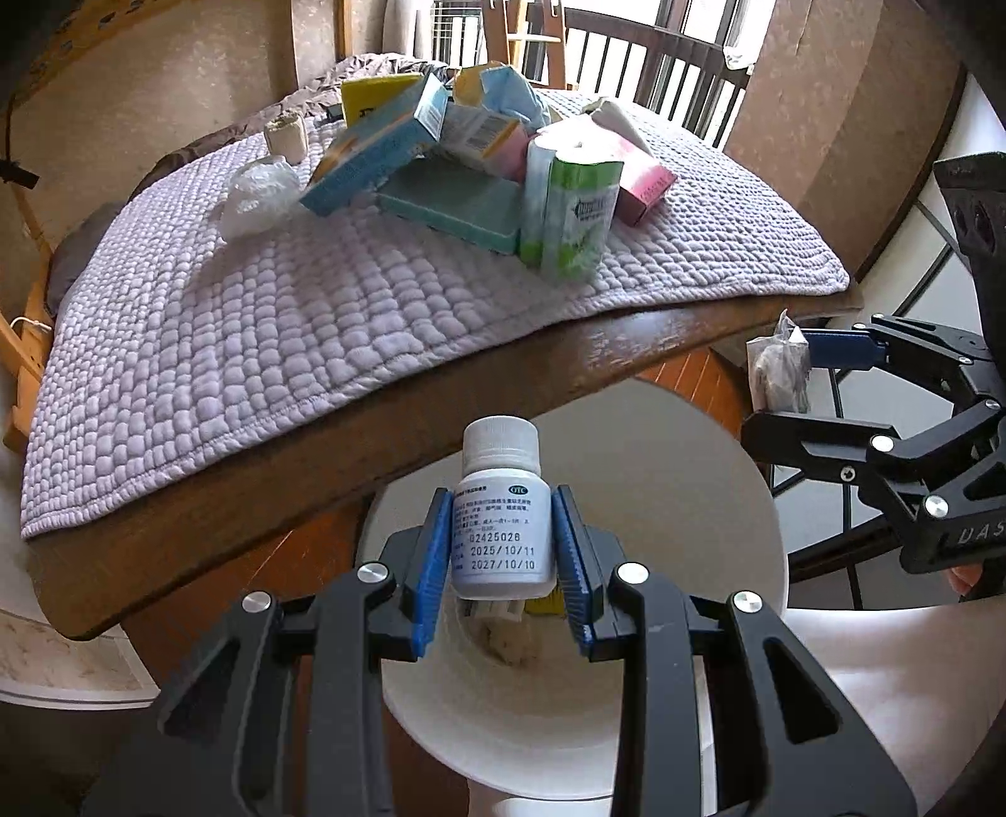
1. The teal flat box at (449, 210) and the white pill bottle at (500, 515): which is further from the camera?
teal flat box
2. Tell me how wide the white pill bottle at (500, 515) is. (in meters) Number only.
0.027
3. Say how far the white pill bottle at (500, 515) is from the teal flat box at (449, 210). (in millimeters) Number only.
148
